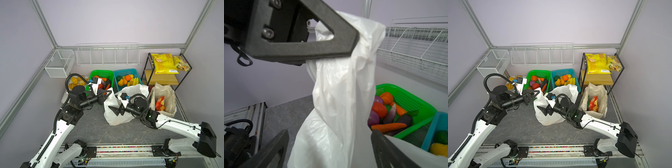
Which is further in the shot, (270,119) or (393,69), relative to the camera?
(393,69)

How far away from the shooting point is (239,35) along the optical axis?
7.1 cm

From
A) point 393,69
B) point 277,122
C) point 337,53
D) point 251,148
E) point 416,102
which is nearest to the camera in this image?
point 337,53

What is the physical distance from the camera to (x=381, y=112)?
1.540ft

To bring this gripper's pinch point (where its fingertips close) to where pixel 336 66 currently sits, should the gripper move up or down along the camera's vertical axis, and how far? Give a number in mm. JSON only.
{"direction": "up", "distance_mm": 60}

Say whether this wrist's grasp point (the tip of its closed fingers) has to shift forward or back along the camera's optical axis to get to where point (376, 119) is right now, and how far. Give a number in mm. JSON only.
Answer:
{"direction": "forward", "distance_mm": 339}

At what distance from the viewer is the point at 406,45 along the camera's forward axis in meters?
0.50

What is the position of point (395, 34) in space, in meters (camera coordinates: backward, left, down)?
(-0.521, -0.319, -0.249)

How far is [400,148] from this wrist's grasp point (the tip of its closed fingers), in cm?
18.7

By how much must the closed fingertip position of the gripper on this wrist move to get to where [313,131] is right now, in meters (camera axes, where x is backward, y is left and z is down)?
(-0.039, 0.025, 0.016)

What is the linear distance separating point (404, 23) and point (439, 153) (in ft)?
1.71

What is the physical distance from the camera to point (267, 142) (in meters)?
0.38

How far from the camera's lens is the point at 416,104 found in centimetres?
51.2

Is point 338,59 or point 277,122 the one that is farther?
point 277,122

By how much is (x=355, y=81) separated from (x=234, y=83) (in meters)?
0.66

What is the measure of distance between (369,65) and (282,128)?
1.669 feet

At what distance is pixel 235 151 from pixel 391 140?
39.7cm

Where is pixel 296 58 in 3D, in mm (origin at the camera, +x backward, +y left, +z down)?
(-71, 31, -19)

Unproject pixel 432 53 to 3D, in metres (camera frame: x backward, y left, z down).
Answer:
(-0.433, -0.413, -0.123)

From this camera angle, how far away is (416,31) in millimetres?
448

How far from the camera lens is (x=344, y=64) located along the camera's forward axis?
0.07 metres

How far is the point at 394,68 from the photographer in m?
0.60

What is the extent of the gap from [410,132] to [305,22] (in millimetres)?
432

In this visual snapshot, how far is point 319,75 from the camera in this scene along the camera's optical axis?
7.4cm

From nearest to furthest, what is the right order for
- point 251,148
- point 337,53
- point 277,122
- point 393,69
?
point 337,53 → point 251,148 → point 277,122 → point 393,69

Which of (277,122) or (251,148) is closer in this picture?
(251,148)

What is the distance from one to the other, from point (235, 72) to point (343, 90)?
2.063ft
